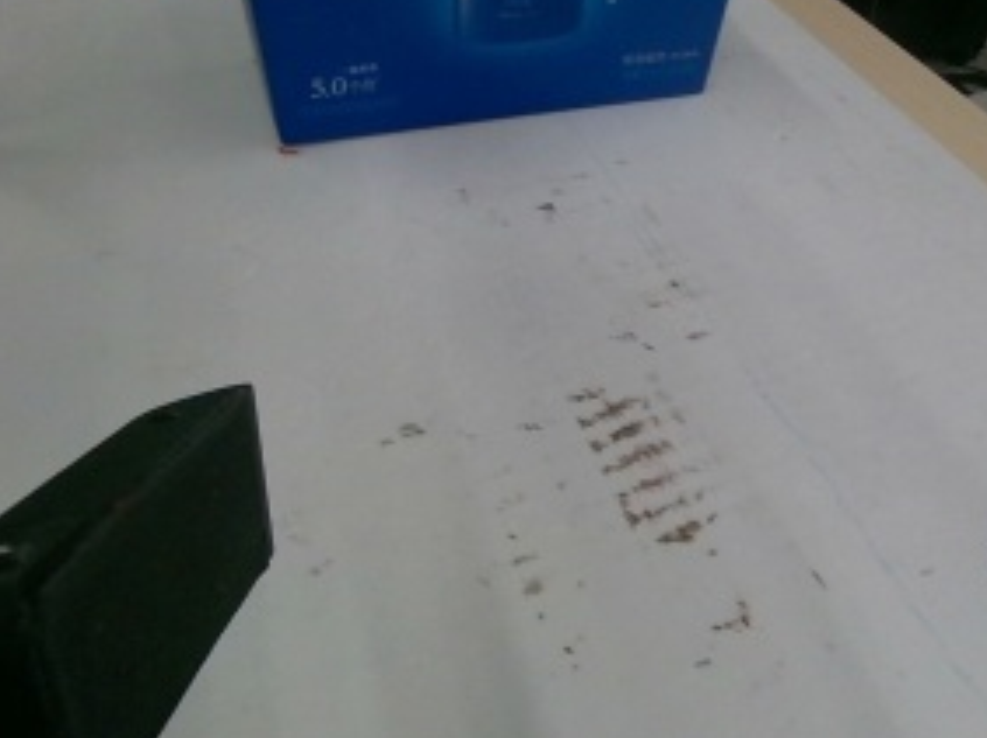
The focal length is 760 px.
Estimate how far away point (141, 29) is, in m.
0.451
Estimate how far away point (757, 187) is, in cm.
40.0
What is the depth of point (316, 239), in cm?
34.3
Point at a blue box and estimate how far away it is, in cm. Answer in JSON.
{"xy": [411, 36], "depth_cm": 36.8}
